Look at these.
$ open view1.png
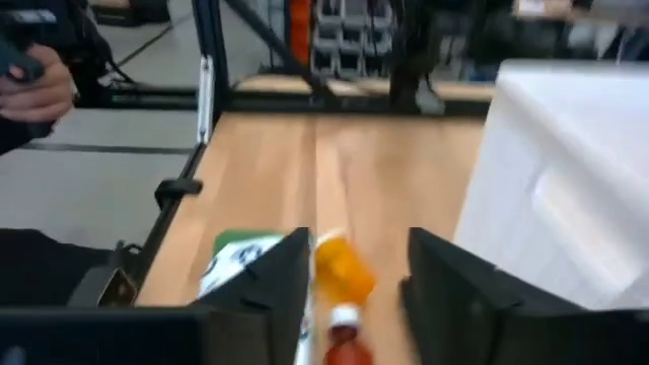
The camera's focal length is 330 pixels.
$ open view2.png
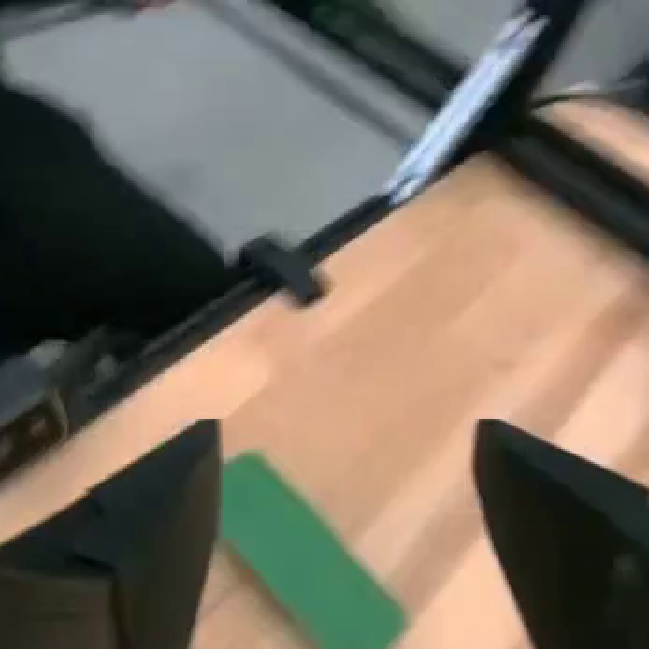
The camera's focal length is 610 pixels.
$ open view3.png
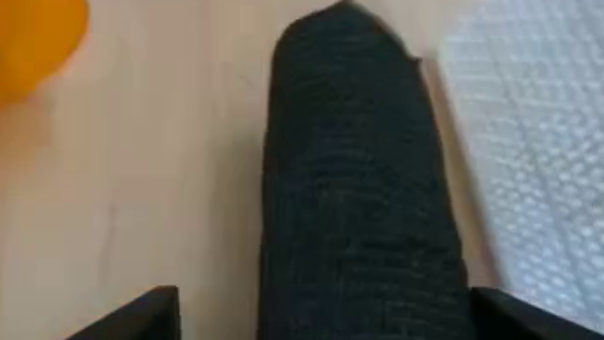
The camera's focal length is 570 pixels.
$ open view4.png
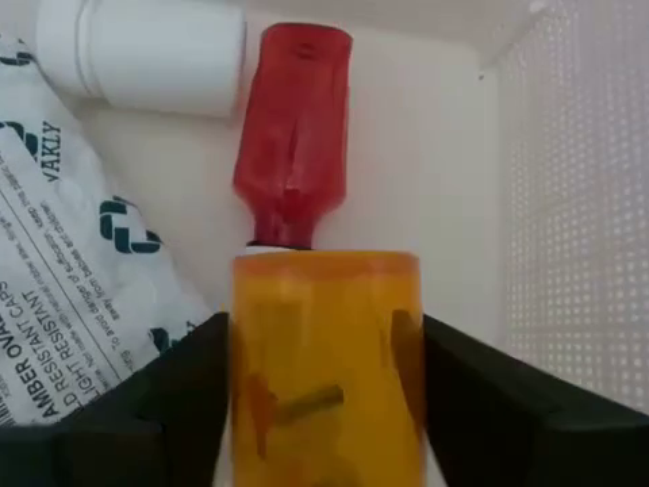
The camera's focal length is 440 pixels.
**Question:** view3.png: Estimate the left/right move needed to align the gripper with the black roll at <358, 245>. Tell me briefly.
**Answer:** Close to 0.2 inches right.

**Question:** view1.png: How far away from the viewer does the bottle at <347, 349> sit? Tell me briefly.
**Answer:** Approximately 10.8 inches.

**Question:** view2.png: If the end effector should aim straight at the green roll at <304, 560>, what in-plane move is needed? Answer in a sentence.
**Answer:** I'd say 0.1 inches left and 5.0 inches down.

